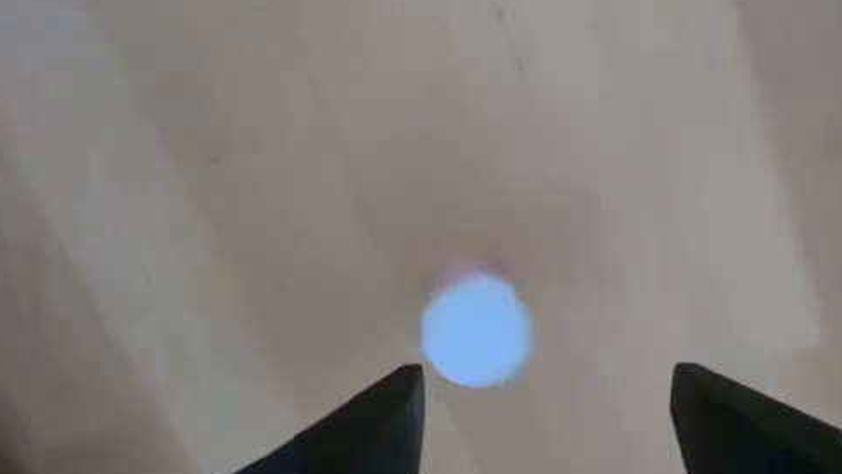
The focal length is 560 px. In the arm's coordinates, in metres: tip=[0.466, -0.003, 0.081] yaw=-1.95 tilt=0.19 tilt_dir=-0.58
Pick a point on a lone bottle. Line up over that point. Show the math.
Lone bottle: pixel (478, 333)
Where the gripper would land: (529, 353)
Offset right in the picture ≈ -0.013 m
Offset up in the picture ≈ 0.006 m
Picture right, in the arm's axes = (cos(yaw), sin(yaw)) = (cos(-1.95), sin(-1.95)) = (-0.370, -0.929)
Picture up, in the arm's axes = (-sin(yaw), cos(yaw)) = (0.929, -0.370)
Move = offset right × picture right + offset up × picture up = -0.013 × (-0.370, -0.929) + 0.006 × (0.929, -0.370) = (0.010, 0.010) m
Goal = tip + move = (0.466, -0.003) + (0.010, 0.010) = (0.476, 0.007) m
Length of the move = √(0.010² + 0.010²) = 0.014 m
Already lined up (within 0.02 m)? 0.014 < 0.02, so yes
